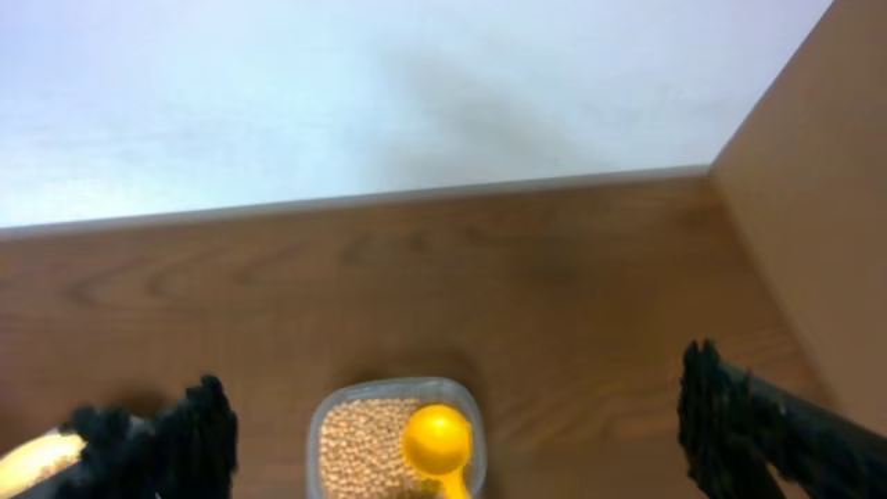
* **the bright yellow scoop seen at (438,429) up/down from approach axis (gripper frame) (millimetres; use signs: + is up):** -268
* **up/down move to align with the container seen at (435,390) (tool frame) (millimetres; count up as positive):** -246
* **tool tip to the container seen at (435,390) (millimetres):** 371
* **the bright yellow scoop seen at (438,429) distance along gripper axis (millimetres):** 250
